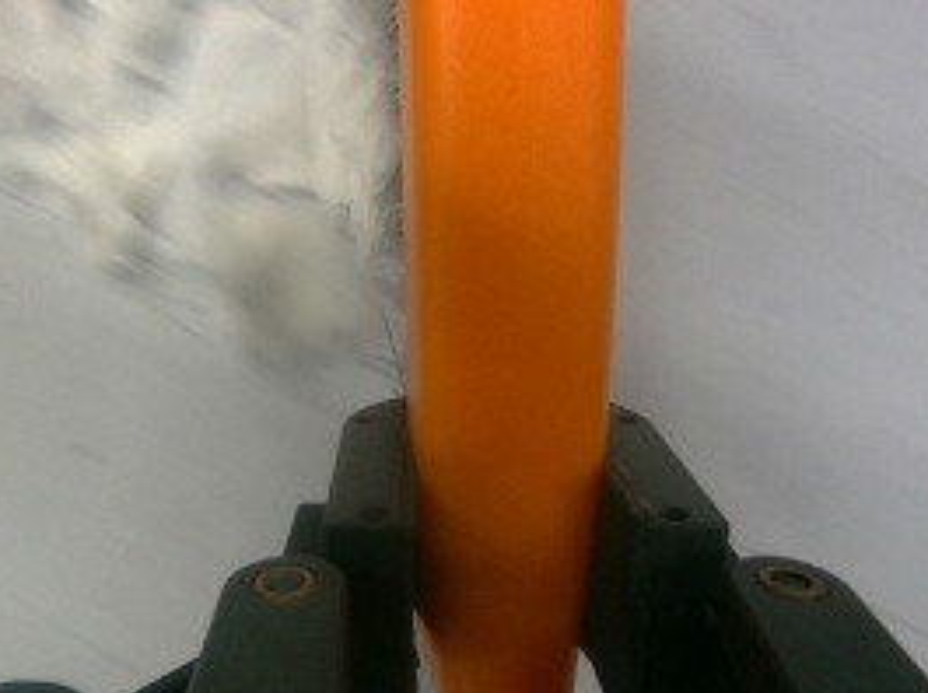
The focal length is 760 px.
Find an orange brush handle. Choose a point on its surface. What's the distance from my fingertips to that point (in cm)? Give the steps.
Where the fingertips would meet: pixel (482, 463), depth ≈ 11.2 cm
Orange brush handle: pixel (509, 61), depth ≈ 7.4 cm
Forward = object depth - fingertip depth = 7.4 - 11.2 = -3.8 cm
Right of the fingertips ≈ 0.0 cm
Down from the fingertips ≈ -4.2 cm
Total distance = √(forward² + right² + down²) = √((-3.8)² + 0.0² + (-4.2)²) = 5.7 cm
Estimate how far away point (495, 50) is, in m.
0.074
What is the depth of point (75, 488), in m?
0.180
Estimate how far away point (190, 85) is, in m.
0.160
